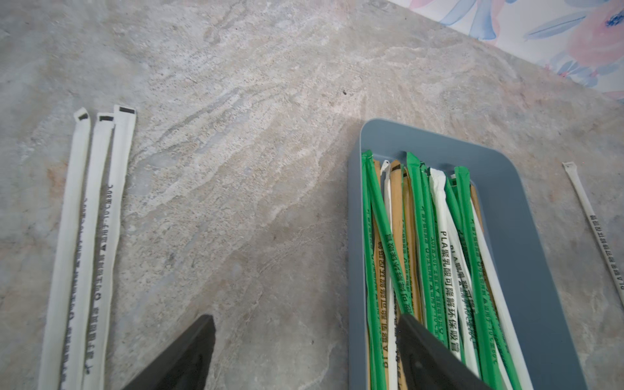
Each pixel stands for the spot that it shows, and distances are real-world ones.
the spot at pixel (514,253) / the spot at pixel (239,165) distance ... 285 mm
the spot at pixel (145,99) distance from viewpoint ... 198 mm
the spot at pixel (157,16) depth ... 234 mm
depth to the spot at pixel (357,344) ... 153 mm
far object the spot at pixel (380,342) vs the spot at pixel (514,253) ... the spot at pixel (514,253)
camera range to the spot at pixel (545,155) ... 335 mm
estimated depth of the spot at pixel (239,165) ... 200 mm
